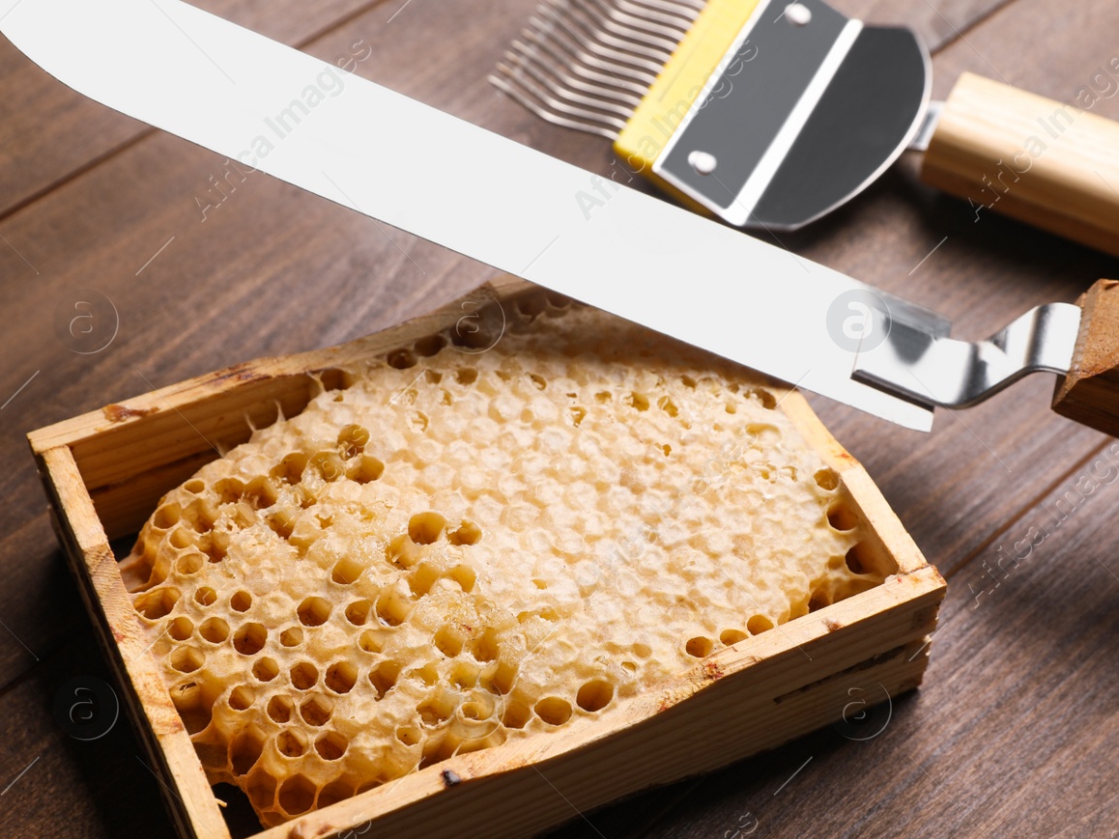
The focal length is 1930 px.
Operator: camera to the honeycomb seen at [480, 553] distance pls
(in centimeters) Reply in plain English.
Robot: Seen from the camera, the honeycomb seen at [480, 553] lies at a depth of 28.8 cm.
